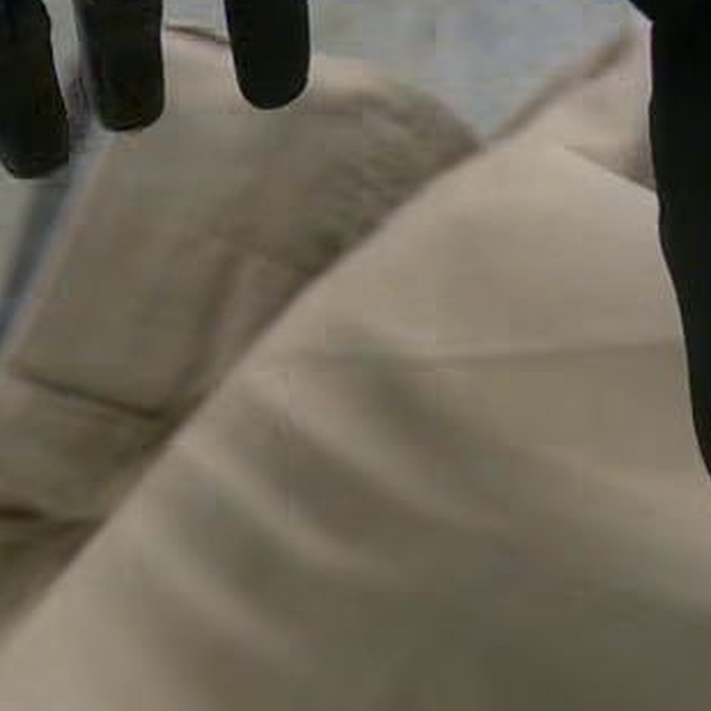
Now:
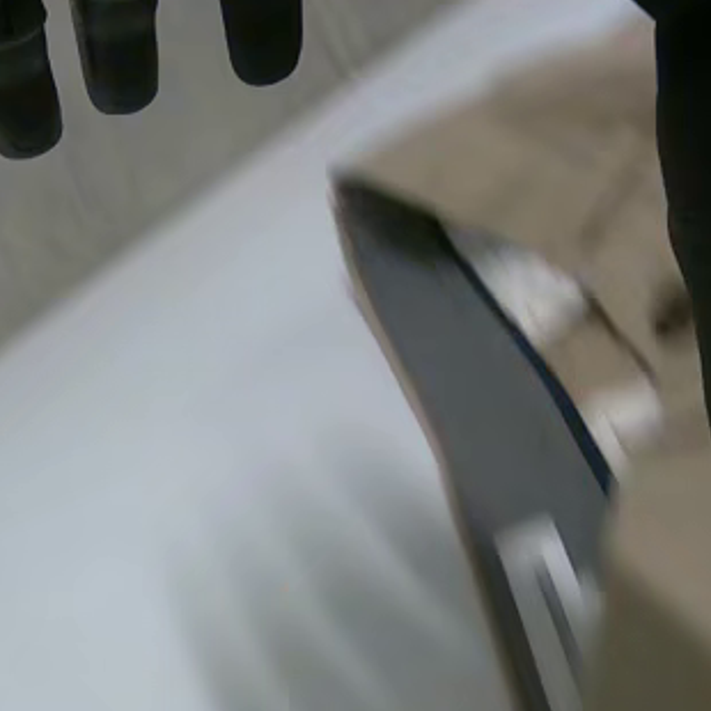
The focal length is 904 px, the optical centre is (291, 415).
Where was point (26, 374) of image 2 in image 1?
out of view
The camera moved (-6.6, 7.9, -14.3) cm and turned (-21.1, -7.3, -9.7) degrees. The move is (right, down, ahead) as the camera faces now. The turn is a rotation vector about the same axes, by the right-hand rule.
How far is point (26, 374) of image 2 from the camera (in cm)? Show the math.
In image 1: out of view, so can't triangulate
Depth by eye ≈ 62.8 cm
